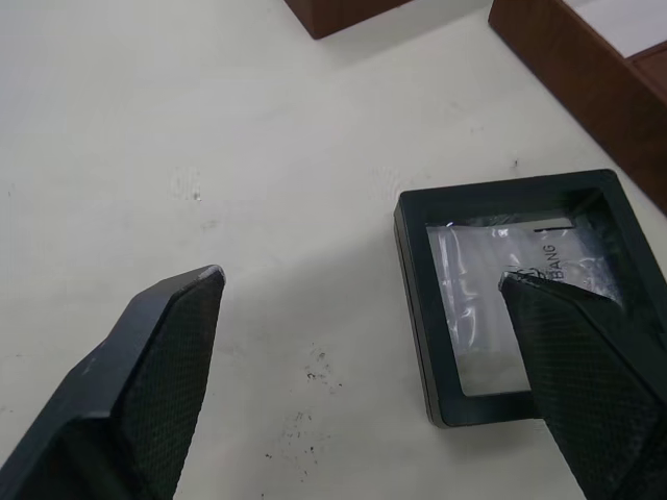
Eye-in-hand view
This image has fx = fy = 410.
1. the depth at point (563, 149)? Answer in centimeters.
14.9 cm
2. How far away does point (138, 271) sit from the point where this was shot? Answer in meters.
0.137 m
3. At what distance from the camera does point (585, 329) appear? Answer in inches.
2.8 in
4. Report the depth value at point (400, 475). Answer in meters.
0.109 m
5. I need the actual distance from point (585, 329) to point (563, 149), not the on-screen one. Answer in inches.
4.1 in
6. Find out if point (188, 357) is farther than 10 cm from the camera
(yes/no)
No
